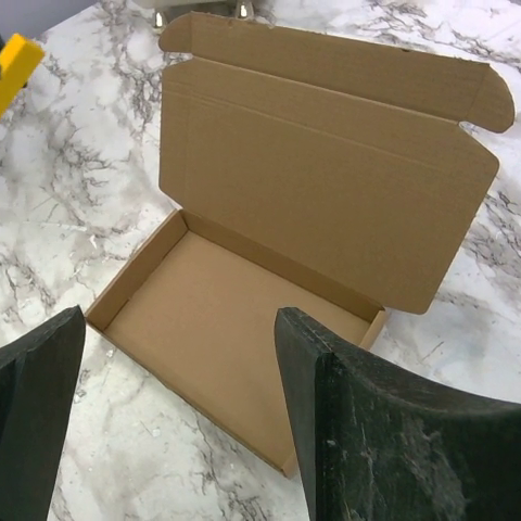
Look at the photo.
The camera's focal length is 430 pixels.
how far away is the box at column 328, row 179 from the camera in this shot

~28.5 cm

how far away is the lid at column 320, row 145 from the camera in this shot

~28.0 cm

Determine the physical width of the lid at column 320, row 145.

~15.5 cm

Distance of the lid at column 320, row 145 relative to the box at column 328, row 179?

~2.3 cm

